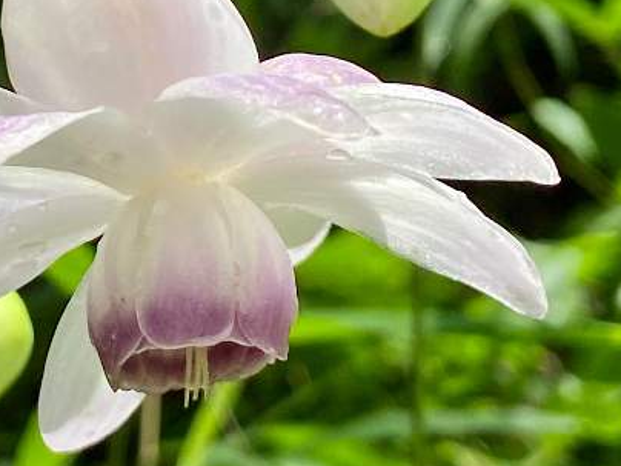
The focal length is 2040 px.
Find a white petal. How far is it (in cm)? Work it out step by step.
Position in the image: (414, 225)
Edges: (260, 169), (543, 286)
Apparent size = √((543 - 260)² + (286 - 169)²) = 306 px
Actual size ≈ 1.5 cm
Distance from the camera = focal length · actual size / apparent size = 2040 · 1.5 / 306 = 10.0 cm
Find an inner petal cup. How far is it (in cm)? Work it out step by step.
Position in the image: (189, 289)
Edges: (108, 377), (263, 214)
Apparent size = √((263 - 108)² + (377 - 214)²) = 225 px
Actual size ≈ 1.1 cm
Distance from the camera = focal length · actual size / apparent size = 2040 · 1.1 / 225 = 10.0 cm
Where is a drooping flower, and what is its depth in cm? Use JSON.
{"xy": [148, 173], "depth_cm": 9.9}
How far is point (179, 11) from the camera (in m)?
0.10
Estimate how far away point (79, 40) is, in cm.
9.4
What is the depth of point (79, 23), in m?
0.09
